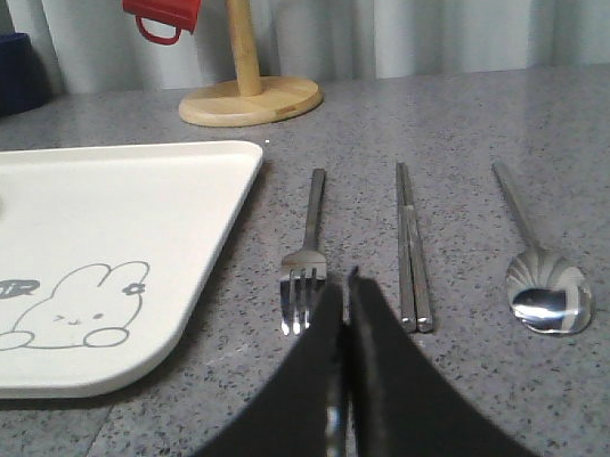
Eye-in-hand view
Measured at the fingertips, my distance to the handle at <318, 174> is 11.7 inches.
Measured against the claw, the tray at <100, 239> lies left.
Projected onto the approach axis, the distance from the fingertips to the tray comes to 8.3 inches.
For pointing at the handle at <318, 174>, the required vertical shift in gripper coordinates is down.
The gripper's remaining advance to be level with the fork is 5.8 inches.
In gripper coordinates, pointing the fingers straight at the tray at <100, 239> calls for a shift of 6.0 inches to the left and 3.6 inches down.
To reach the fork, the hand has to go left.
